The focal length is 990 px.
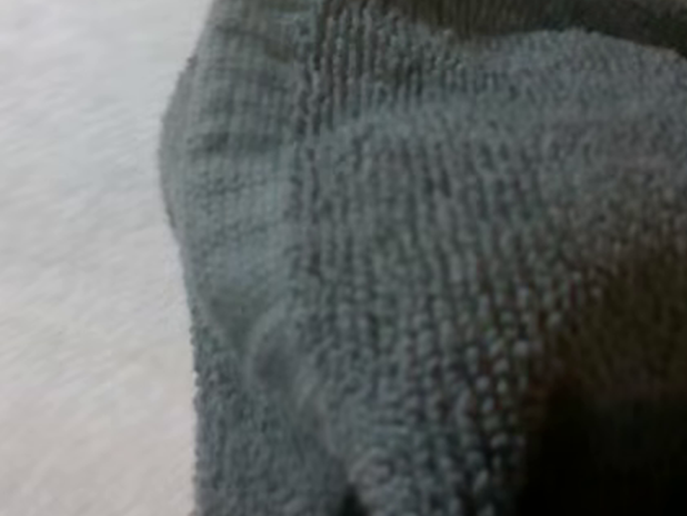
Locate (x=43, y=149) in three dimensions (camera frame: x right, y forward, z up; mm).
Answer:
(-127, 430, 46)

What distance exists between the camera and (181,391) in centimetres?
39.1

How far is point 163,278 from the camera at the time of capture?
405 mm

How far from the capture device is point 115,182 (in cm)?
42.0

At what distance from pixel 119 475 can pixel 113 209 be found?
10.9 centimetres

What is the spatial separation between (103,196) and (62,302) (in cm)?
4.7

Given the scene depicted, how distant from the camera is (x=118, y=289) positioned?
0.406 m

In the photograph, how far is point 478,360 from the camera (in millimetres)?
102

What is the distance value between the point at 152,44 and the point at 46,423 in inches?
6.52

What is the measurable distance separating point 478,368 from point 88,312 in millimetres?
326

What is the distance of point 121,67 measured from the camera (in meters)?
0.435

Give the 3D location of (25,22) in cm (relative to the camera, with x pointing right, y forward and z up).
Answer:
(-14.0, 44.9, 10.4)

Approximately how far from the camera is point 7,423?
39.7 cm

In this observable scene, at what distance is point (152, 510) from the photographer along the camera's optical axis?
1.241 ft

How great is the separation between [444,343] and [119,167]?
33.8 cm

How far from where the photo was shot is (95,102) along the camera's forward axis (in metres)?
0.432

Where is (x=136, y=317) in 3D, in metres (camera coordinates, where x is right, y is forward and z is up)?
(-0.083, 0.402, -0.024)
